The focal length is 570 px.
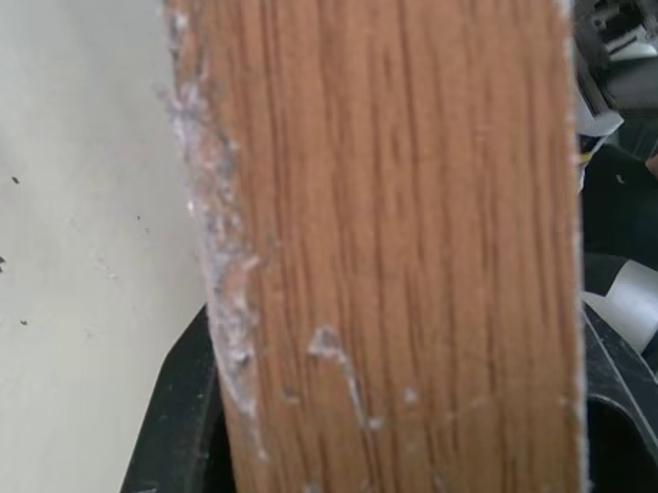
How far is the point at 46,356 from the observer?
0.191m

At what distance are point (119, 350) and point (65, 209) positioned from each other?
5.8cm

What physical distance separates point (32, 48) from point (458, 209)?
9.02 inches

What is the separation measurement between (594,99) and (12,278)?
0.223 meters

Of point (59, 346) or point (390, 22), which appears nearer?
point (390, 22)

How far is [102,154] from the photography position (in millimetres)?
247

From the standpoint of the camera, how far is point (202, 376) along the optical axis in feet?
0.231

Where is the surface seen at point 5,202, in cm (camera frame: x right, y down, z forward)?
(-11.3, -1.5, 19.6)

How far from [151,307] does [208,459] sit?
190 millimetres

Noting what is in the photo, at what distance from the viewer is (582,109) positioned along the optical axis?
0.223 meters

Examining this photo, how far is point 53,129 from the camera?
225 mm

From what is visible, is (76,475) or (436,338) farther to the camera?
(76,475)

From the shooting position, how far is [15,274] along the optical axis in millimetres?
190

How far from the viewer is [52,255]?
207 mm

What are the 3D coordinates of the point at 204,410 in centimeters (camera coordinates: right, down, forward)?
(-1.4, 1.9, 6.7)

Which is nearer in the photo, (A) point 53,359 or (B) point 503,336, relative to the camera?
(B) point 503,336

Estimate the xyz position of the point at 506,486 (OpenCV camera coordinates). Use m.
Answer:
(0.019, 0.025, 0.060)

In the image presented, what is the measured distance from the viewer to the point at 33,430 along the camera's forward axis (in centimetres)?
17.8

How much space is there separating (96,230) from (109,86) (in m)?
0.077

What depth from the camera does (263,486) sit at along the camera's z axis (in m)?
0.062

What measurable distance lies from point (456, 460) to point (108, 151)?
0.231m
